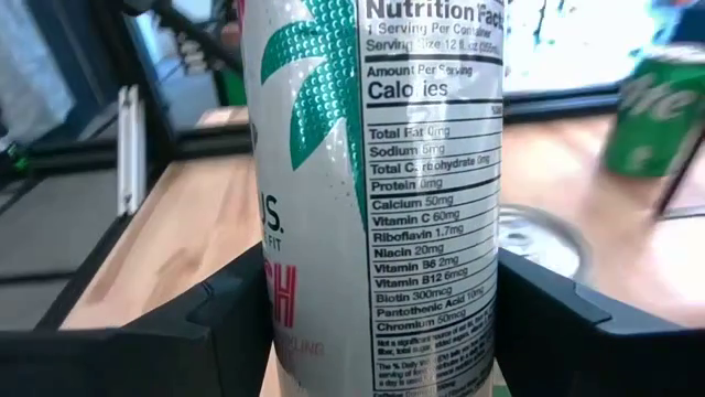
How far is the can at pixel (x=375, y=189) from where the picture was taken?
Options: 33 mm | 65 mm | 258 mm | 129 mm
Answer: 65 mm
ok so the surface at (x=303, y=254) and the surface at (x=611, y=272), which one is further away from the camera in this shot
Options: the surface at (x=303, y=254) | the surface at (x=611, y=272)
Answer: the surface at (x=611, y=272)
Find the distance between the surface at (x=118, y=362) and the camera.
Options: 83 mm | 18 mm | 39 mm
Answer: 39 mm
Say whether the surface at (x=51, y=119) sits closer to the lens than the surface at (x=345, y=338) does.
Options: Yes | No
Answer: No
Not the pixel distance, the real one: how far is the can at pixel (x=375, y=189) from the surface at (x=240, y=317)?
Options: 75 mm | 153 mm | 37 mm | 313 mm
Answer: 37 mm
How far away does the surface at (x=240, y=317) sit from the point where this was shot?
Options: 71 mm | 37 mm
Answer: 71 mm
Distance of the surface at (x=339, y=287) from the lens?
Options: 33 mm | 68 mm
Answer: 68 mm
